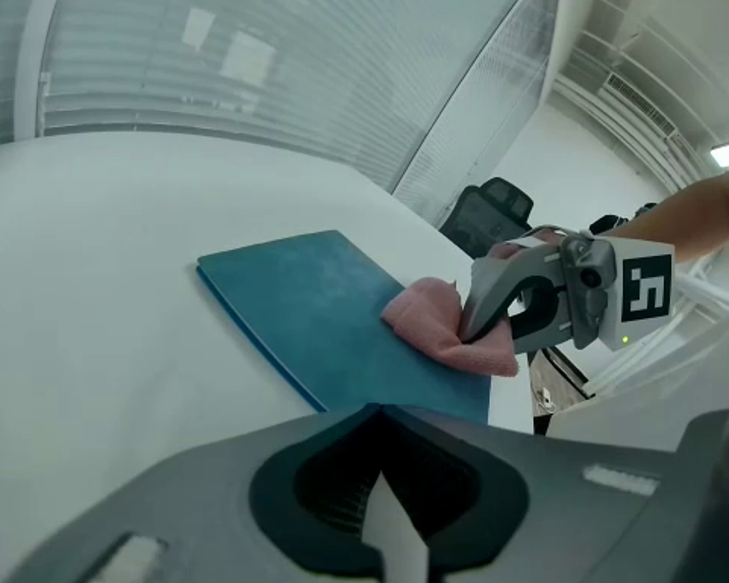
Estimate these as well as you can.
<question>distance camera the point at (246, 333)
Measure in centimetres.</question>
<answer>12.2 cm or so.</answer>
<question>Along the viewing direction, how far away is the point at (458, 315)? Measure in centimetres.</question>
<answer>The point at (458, 315) sits about 18.8 cm away.</answer>
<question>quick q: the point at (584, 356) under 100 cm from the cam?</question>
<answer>no</answer>
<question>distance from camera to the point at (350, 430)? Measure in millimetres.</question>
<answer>The depth is 84 mm.</answer>
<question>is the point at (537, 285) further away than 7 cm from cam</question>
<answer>yes</answer>
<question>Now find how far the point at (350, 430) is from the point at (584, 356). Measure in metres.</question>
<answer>Close to 3.883 m.</answer>
